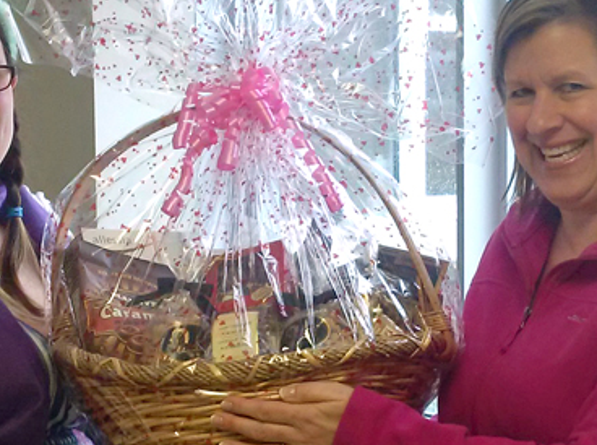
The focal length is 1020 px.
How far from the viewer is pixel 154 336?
1122 mm

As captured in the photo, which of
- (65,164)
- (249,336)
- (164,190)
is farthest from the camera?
(65,164)

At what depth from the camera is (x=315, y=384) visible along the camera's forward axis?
1.08 metres

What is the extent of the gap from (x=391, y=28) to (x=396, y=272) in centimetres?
30

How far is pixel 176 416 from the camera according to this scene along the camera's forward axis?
1.07m

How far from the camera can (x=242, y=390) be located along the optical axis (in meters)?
1.06

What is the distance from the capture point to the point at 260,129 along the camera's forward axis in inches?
46.8

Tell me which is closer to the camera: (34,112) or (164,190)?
(164,190)

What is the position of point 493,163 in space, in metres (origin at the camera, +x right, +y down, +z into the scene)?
(0.41, -0.12, 2.13)

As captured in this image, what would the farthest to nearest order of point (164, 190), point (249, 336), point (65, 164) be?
point (65, 164)
point (164, 190)
point (249, 336)

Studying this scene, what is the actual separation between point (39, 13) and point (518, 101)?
0.63 metres

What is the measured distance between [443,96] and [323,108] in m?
0.16

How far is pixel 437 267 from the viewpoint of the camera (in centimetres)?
123

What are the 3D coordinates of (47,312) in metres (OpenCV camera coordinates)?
(-0.31, 0.11, 1.25)

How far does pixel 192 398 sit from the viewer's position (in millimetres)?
1058

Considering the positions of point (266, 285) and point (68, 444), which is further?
point (68, 444)

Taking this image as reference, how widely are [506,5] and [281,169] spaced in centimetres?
35

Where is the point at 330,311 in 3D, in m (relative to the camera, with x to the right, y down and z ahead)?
(0.04, 0.10, 1.15)

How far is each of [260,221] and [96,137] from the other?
1203mm

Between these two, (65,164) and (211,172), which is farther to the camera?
(65,164)

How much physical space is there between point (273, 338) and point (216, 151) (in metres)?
0.26

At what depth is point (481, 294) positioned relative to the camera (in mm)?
1354

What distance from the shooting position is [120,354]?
44.1 inches
